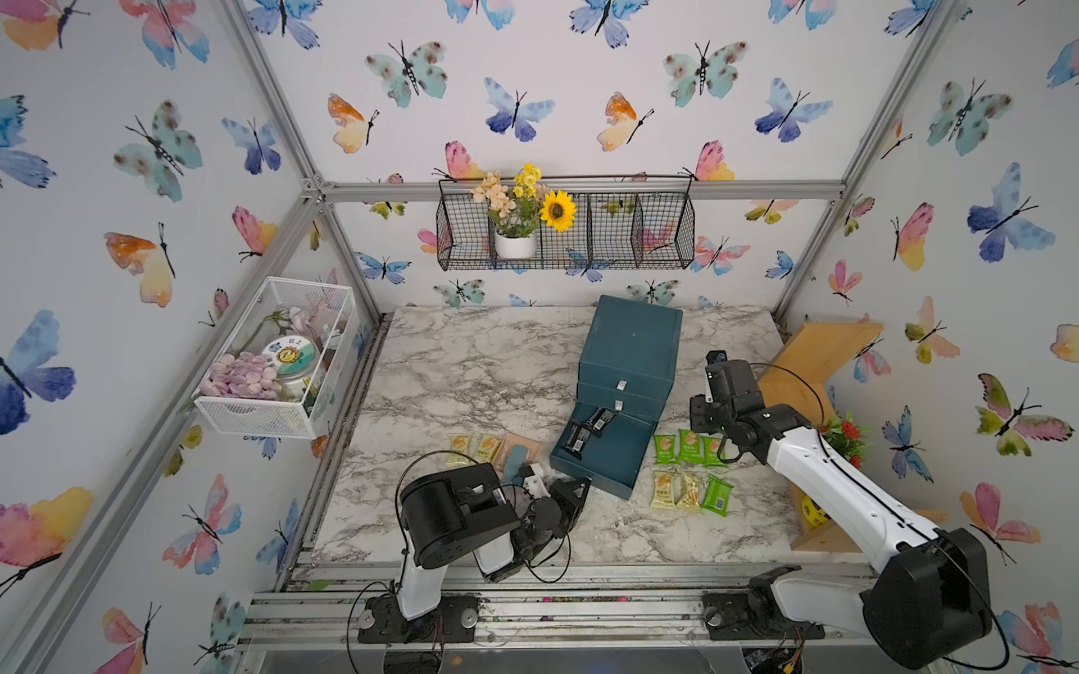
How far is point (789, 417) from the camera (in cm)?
58.6
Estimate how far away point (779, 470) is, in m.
0.57
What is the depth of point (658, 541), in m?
0.84
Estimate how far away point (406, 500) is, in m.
0.51
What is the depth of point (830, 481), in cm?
49.7
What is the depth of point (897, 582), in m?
0.41
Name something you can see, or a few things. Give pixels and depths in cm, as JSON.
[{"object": "teal handled brush", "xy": [516, 460], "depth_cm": 93.4}, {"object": "pink wooden brush tray", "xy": [512, 452], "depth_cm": 95.1}, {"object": "white pot yellow flowers", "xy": [520, 204], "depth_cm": 86.9}]
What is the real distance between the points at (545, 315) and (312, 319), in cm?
60.9
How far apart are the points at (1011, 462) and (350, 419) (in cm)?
124.7
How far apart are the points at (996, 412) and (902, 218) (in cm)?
39.4
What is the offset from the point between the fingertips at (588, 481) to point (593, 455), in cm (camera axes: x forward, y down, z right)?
6.5, -4.0, 1.7
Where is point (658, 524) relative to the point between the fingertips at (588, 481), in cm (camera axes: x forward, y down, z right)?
-2.5, 8.0, 14.1
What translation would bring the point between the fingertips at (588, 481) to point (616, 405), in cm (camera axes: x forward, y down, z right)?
1.7, -15.7, 6.1
